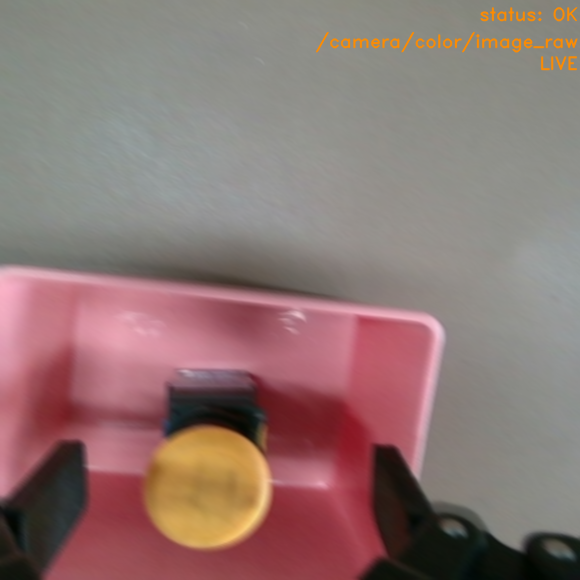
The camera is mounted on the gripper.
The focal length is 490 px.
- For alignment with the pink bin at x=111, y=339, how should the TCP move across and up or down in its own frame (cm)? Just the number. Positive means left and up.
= 5.8, 2.6
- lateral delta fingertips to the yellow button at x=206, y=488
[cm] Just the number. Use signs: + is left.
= 0.7
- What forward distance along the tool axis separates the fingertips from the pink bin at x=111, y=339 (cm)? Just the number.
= 6.1
